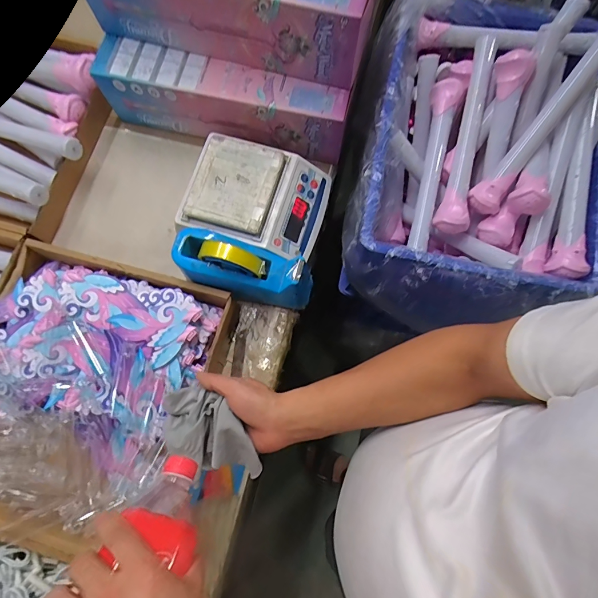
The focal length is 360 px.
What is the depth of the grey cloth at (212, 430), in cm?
39.8
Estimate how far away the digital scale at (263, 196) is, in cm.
59.8
